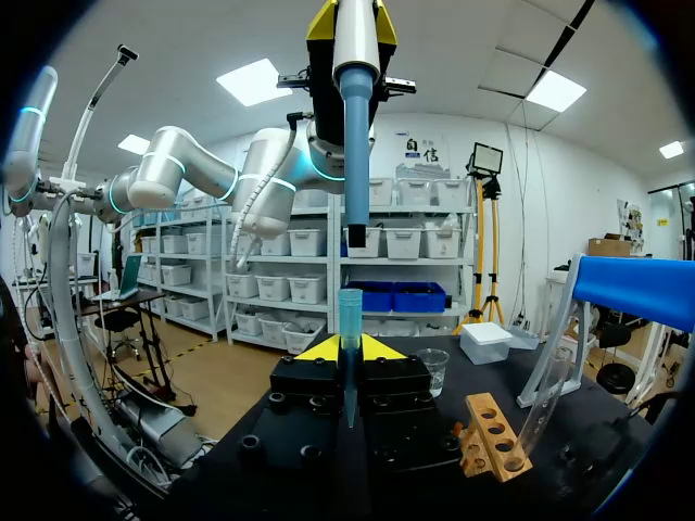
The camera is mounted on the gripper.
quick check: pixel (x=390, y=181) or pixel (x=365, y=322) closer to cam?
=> Pixel (x=390, y=181)
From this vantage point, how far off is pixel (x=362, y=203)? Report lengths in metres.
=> 0.09 metres
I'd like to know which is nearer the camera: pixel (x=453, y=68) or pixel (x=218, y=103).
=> Pixel (x=453, y=68)
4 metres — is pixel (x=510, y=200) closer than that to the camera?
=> Yes
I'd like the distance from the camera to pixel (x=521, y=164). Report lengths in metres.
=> 2.04 metres
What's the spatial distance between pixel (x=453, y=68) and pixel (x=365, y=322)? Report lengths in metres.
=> 2.55 metres
